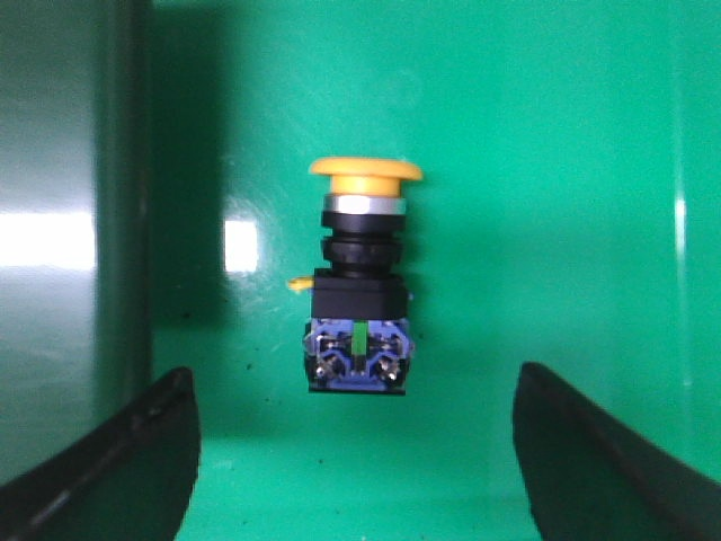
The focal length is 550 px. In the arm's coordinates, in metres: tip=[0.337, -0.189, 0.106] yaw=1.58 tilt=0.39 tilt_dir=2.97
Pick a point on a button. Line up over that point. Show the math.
Button: pixel (358, 295)
Where the gripper would land: (354, 358)
Gap right in the image ≈ 0.002 m
Gap up in the image ≈ 0.021 m
Image right, in the arm's axes = (cos(yaw), sin(yaw)) = (cos(1.58), sin(1.58)) = (-0.009, 1.000)
Image up, in the arm's axes = (-sin(yaw), cos(yaw)) = (-1.000, -0.009)
Move = gap right · image right + gap up · image up = 0.002 · (-0.009, 1.000) + 0.021 · (-1.000, -0.009) = (-0.021, 0.002) m
Target = tip + move = (0.337, -0.189) + (-0.021, 0.002) = (0.316, -0.187) m
Distance to move = √((-0.021)² + 0.002²) = 0.021 m
Lined up before moving (within 0.02 m)? 0.021 ≥ 0.02, so no
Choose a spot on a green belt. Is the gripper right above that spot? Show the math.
Green belt: pixel (541, 169)
Where the gripper would land: (354, 358)
Gap right in the image ≈ 0.080 m
Gap up in the image ≈ 0.068 m
Image right, in the arm's axes = (cos(yaw), sin(yaw)) = (cos(1.58), sin(1.58)) = (-0.009, 1.000)
Image up, in the arm's axes = (-sin(yaw), cos(yaw)) = (-1.000, -0.009)
Move = gap right · image right + gap up · image up = 0.080 · (-0.009, 1.000) + 0.068 · (-1.000, -0.009) = (-0.069, 0.079) m
Target = tip + move = (0.337, -0.189) + (-0.069, 0.079) = (0.268, -0.110) m
Distance to move = √((-0.069)² + 0.079²) = 0.105 m
Lined up (within 0.02 m)? 0.105 ≥ 0.02, so no
